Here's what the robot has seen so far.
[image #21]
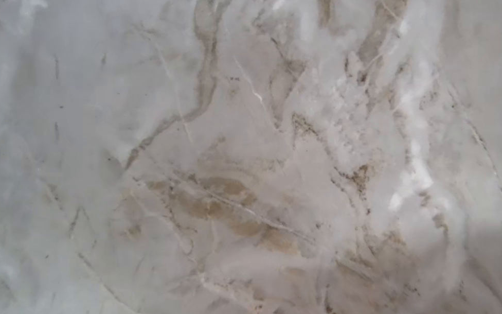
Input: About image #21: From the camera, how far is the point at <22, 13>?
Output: 19.0cm
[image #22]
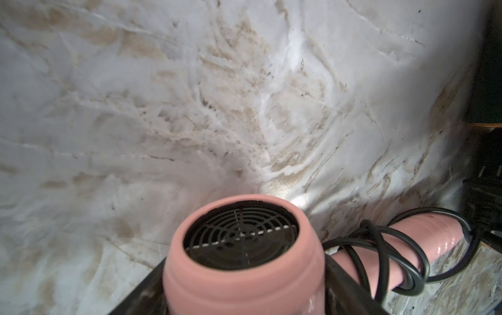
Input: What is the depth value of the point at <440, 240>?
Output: 16.1cm
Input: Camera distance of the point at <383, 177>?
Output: 15.8cm
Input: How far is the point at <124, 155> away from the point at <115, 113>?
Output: 2.1cm
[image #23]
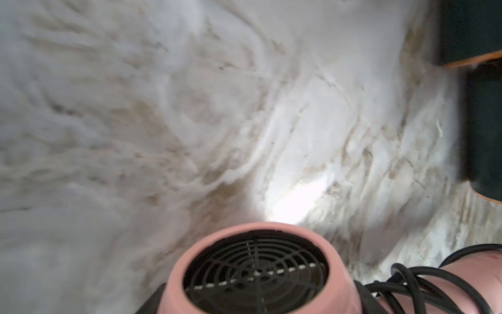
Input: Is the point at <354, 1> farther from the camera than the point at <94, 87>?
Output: yes
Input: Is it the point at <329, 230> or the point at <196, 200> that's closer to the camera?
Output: the point at <196, 200>
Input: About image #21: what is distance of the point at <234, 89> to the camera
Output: 17.6cm
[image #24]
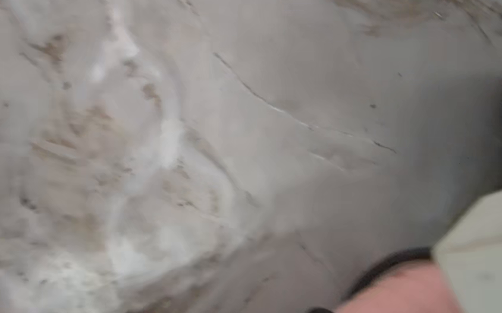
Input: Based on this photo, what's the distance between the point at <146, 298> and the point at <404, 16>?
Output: 18.8cm
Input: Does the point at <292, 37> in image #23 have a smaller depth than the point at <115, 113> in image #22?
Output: no
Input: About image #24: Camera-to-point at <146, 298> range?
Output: 16.0cm
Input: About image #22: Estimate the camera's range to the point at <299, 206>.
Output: 13.8cm
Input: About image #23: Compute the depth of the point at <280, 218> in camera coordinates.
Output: 12.6cm
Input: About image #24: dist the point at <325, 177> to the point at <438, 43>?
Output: 9.9cm
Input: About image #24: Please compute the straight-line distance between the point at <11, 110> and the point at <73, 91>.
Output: 2.6cm
